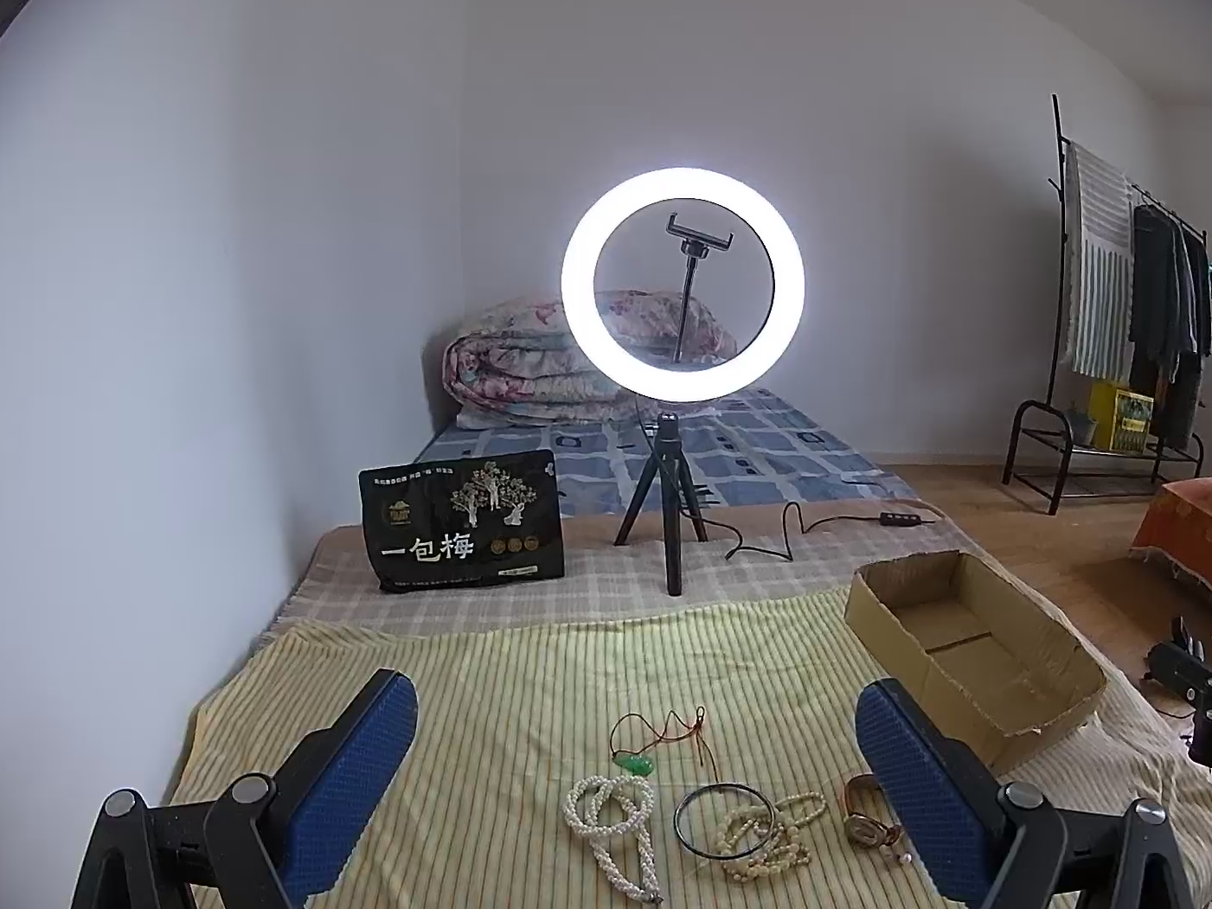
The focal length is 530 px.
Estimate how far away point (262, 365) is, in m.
0.514
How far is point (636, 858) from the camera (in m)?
0.305
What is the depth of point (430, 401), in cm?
127.2
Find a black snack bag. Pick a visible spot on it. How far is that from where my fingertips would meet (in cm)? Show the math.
Where the fingertips would meet: at (629, 666), depth ≈ 13.1 cm
Black snack bag: at (462, 521), depth ≈ 59.4 cm
Ahead = object depth - fingertip depth = 59.4 - 13.1 = 46.3 cm
Right of the fingertips ≈ -19.4 cm
Down from the fingertips ≈ -4.2 cm
Total distance = √(ahead² + right² + down²) = √(46.3² + (-19.4)² + (-4.2)²) = 50.4 cm
